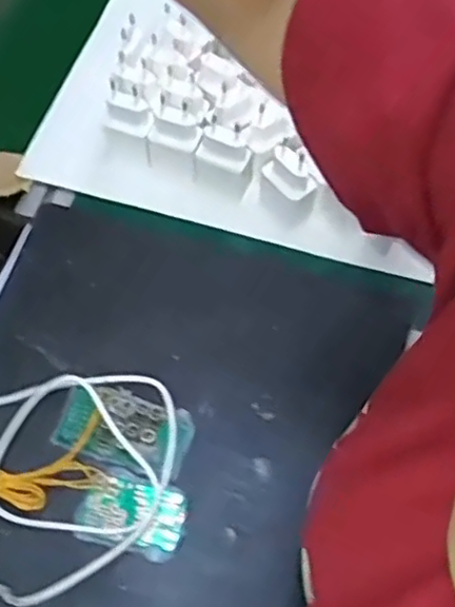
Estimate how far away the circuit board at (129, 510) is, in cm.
43.1
